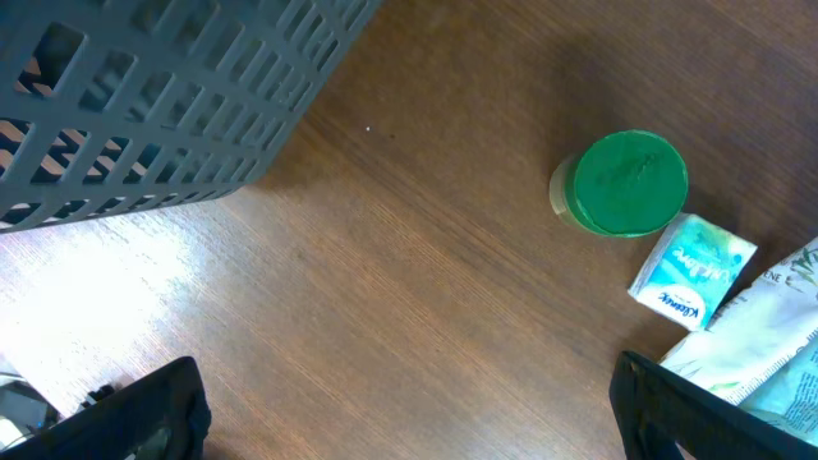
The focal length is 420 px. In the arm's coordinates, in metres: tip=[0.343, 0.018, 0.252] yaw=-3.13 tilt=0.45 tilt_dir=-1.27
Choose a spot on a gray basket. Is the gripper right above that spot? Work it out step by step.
Gray basket: at (160, 88)
Spot straight below the gripper: (451, 264)
Offset right in the image: about -0.125 m
Offset up in the image: about 0.094 m
Image right, in the arm's axes = (cos(yaw), sin(yaw)) = (cos(-3.13), sin(-3.13)) = (-1.000, -0.012)
Image up, in the arm's axes = (-sin(yaw), cos(yaw)) = (0.012, -1.000)
Move = offset right * image right + offset up * image up = -0.125 * (-1.000, -0.012) + 0.094 * (0.012, -1.000) = (0.126, -0.092) m
Goal = tip + move = (0.343, 0.018) + (0.126, -0.092) = (0.469, -0.074) m
Distance to move = sqrt(0.126^2 + (-0.092)^2) = 0.156 m
Lined up (within 0.02 m)? 0.156 >= 0.02, so no
